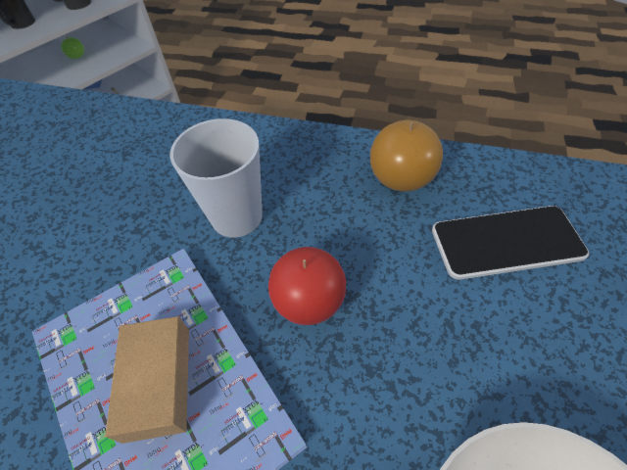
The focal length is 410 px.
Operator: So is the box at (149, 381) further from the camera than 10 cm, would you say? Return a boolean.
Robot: true
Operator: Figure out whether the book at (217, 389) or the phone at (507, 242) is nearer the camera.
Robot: the book
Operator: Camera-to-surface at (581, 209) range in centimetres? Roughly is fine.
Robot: 47 cm
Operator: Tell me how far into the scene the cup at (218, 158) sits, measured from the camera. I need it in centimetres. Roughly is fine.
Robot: 45 cm
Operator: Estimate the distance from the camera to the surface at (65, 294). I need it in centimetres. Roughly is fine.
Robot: 43 cm
